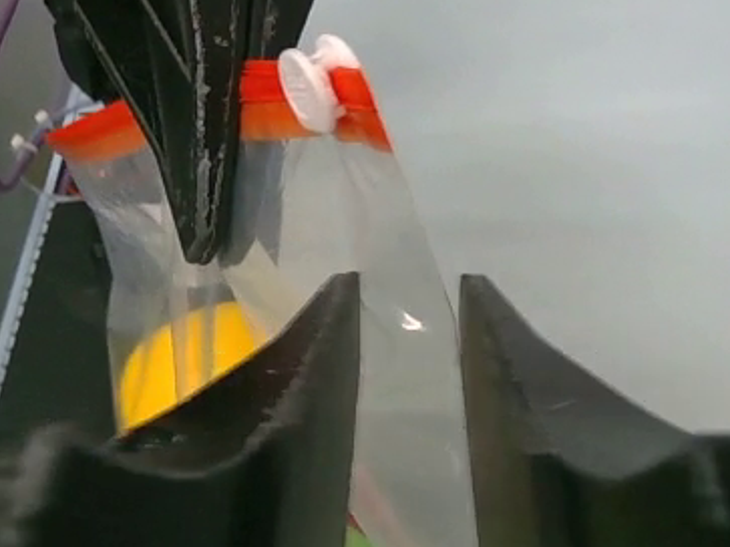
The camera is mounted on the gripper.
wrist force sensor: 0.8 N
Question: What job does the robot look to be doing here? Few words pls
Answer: Handling a zip-top plastic bag

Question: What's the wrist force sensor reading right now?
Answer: 0.8 N

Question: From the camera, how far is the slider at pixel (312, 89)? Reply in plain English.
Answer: Roughly 14.5 cm from the viewpoint.

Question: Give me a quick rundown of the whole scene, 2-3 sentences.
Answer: A clear plastic bag with an orange top strip and a white slider is held up by a black gripper coming in from above. Something yellow shows through the bag on the left, and a second pair of dark jaws sits in the foreground. The background is plain pale grey on the right and darker on the left.

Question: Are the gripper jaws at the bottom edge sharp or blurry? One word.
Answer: Blurry

